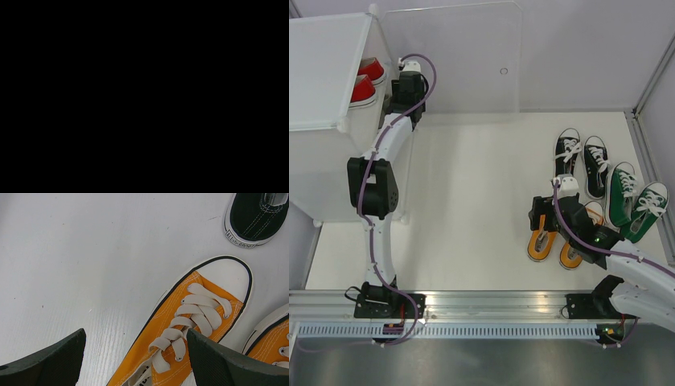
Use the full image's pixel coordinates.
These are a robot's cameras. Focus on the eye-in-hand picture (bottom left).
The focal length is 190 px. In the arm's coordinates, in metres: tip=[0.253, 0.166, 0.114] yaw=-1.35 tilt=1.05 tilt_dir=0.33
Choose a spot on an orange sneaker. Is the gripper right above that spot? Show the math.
Orange sneaker: at (176, 345)
Spot straight below the gripper: (146, 335)
Gap right in the picture ≈ 0.033 m
Gap up in the picture ≈ -0.010 m
Picture right, in the arm's axes = (cos(yaw), sin(yaw)) = (cos(-1.35), sin(-1.35)) = (0.219, -0.976)
Picture up, in the arm's axes = (-sin(yaw), cos(yaw)) = (0.976, 0.219)
Move = gap right · picture right + gap up · picture up = 0.033 · (0.219, -0.976) + (-0.010) · (0.976, 0.219) = (-0.003, -0.034) m
New position = tip + move = (0.253, 0.166) + (-0.003, -0.034) = (0.250, 0.132) m
Length of the move = √((-0.003)² + (-0.034)²) = 0.034 m
Lined up (within 0.02 m)? 0.034 ≥ 0.02, so no
